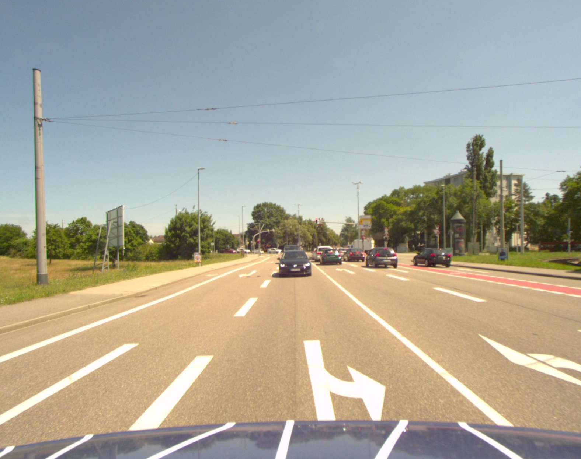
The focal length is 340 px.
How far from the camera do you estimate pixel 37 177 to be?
14.2m

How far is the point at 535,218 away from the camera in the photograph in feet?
224

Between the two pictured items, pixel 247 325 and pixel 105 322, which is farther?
pixel 105 322

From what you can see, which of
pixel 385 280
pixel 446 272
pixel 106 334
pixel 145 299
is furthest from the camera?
pixel 446 272

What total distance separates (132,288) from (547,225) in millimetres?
84791

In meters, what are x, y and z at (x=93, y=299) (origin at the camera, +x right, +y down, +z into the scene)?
(-7.06, 2.52, 11.89)

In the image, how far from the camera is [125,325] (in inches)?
307

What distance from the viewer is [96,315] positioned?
932 centimetres

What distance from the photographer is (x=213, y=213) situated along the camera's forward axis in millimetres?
68333

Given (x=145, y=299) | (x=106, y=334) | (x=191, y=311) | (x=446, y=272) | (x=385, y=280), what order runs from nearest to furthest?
(x=106, y=334)
(x=191, y=311)
(x=145, y=299)
(x=385, y=280)
(x=446, y=272)

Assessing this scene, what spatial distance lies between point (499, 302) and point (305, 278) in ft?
32.9

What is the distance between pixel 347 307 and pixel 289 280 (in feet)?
27.3

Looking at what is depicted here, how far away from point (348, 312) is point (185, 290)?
8.56 m

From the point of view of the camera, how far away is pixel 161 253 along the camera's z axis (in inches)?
2728

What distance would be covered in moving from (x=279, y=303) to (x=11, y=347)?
639 cm

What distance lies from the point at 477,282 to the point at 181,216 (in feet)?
206

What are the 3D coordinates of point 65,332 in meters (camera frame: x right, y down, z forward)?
(-5.04, 2.30, 7.35)

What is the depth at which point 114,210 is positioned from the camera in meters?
36.7

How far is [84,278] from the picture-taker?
17462 mm

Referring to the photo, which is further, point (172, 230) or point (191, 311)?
point (172, 230)

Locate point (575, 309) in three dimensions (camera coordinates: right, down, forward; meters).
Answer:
(6.81, 1.94, 7.90)

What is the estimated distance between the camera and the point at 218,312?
9.00m
